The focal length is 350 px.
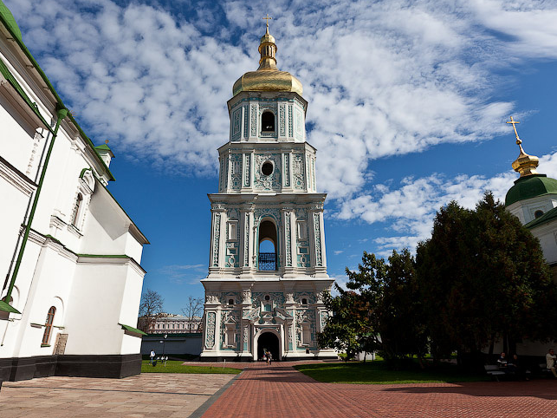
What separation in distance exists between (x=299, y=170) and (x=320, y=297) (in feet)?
39.3

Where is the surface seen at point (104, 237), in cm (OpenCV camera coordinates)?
(-886, 142, 1733)

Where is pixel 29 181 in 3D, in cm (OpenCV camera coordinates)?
(-645, -71, 878)

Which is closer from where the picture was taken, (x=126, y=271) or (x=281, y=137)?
(x=126, y=271)

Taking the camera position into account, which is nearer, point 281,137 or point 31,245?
point 31,245

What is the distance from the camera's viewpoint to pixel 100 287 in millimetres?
16155

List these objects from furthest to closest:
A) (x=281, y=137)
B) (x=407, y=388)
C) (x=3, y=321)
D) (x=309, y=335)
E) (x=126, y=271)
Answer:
(x=281, y=137)
(x=309, y=335)
(x=126, y=271)
(x=407, y=388)
(x=3, y=321)

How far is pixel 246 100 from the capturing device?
35493 millimetres

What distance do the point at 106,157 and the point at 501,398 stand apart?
24.1m

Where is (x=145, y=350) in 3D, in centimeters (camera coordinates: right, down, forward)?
(-1393, 1481, 3588)

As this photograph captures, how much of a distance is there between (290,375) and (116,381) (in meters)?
8.28

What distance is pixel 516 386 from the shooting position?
12922mm

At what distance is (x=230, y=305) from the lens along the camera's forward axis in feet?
93.7

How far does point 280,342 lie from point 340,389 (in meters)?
15.8

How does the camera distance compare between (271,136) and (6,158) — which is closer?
(6,158)

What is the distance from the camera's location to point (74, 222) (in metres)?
16.7

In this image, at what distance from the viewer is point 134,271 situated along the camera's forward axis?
17.6 metres

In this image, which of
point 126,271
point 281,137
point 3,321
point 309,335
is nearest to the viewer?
point 3,321

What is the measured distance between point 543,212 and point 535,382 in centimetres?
2343

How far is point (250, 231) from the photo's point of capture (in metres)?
30.8

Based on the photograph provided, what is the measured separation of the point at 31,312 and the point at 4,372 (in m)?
2.13

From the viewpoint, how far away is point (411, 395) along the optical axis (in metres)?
11.1

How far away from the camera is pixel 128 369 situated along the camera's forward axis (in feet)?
51.6
